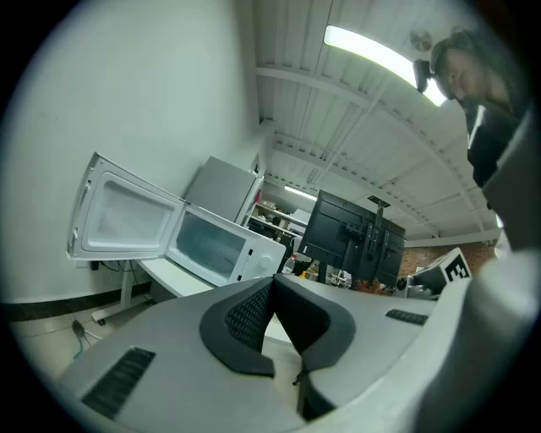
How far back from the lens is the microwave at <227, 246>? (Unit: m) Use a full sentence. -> The estimated depth of the microwave at <227, 246> from the camera is 0.625 meters.
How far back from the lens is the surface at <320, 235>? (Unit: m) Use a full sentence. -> The estimated depth of the surface at <320, 235> from the camera is 1.226 meters.
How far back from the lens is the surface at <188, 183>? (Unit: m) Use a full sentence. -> The estimated depth of the surface at <188, 183> from the camera is 1.084 meters.
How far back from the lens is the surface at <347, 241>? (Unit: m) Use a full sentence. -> The estimated depth of the surface at <347, 241> from the camera is 1.164 meters.
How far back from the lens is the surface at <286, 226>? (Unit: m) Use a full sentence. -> The estimated depth of the surface at <286, 226> from the camera is 4.420 meters.
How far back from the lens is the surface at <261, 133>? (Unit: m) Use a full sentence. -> The estimated depth of the surface at <261, 133> from the camera is 2.041 meters.
